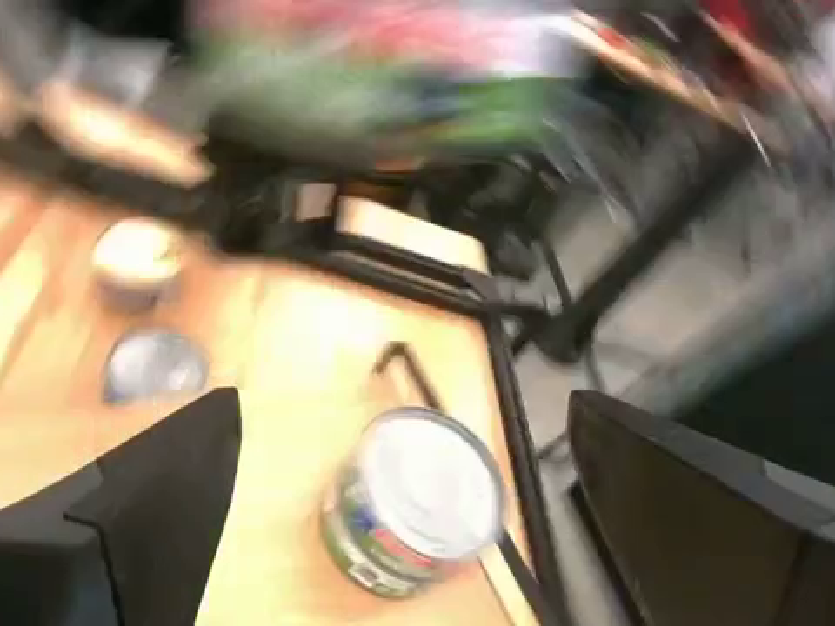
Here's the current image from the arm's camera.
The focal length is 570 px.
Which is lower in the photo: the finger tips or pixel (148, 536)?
Pixel (148, 536)

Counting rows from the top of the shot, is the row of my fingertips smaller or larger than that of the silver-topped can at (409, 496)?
Smaller

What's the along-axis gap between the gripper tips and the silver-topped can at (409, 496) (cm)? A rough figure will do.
13 centimetres

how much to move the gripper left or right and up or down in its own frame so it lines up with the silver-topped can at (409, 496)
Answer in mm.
Right: 16 millimetres and down: 122 millimetres

